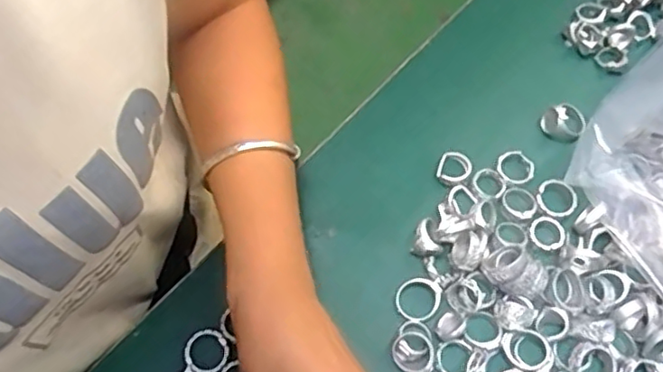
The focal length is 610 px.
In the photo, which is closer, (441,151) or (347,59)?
(441,151)

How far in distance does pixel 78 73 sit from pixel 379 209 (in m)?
0.228

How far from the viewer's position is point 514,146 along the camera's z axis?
1.376 feet

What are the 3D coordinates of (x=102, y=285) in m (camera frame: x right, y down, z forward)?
(-0.111, 0.048, 0.296)

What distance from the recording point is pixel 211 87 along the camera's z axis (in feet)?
1.169

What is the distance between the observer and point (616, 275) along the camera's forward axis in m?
0.379

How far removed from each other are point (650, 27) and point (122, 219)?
1.334ft

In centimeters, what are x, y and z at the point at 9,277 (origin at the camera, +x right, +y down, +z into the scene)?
(-11.9, 3.4, 22.4)

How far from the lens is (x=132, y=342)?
364 mm

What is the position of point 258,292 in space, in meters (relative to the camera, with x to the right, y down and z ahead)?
(-0.037, 0.054, 0.307)

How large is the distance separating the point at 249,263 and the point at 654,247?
9.74 inches

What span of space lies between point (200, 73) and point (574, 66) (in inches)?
10.94

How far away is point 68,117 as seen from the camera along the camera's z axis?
0.218 meters

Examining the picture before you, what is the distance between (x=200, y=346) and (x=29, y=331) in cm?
11.4

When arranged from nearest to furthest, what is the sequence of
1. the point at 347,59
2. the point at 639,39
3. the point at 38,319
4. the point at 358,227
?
the point at 38,319
the point at 358,227
the point at 639,39
the point at 347,59

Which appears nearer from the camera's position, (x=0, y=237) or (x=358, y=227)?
(x=0, y=237)

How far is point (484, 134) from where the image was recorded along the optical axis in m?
0.423

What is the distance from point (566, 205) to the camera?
0.404 meters

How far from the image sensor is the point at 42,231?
22.4 cm

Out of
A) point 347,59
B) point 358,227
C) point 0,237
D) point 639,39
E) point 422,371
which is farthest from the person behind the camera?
point 347,59

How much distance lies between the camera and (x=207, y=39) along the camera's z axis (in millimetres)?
356

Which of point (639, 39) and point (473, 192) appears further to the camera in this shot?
point (639, 39)

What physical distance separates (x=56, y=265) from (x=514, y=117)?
316 mm
